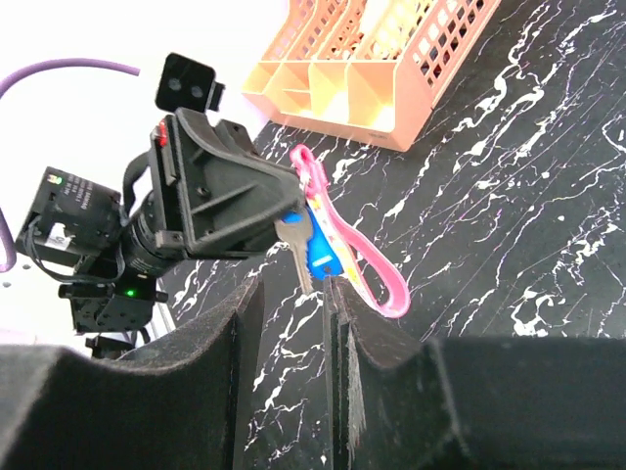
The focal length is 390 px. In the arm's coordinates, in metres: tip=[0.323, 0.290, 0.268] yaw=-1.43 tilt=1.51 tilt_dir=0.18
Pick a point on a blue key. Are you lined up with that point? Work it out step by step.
Blue key: pixel (323, 261)
Going straight down, the gripper lands at: (487, 397)
Error right in the picture ~ -0.020 m
Error up in the picture ~ 0.040 m
Picture right, in the arm's axes = (cos(yaw), sin(yaw)) = (cos(-1.43), sin(-1.43)) = (0.140, -0.990)
Picture up, in the arm's axes = (-sin(yaw), cos(yaw)) = (0.990, 0.140)
Move = error right * picture right + error up * picture up = -0.020 * (0.140, -0.990) + 0.040 * (0.990, 0.140) = (0.037, 0.025) m
Target = tip + move = (0.323, 0.290) + (0.037, 0.025) = (0.360, 0.315) m
Distance to move = sqrt(0.037**2 + 0.025**2) = 0.045 m
Lined up (within 0.02 m)? 0.045 >= 0.02, so no
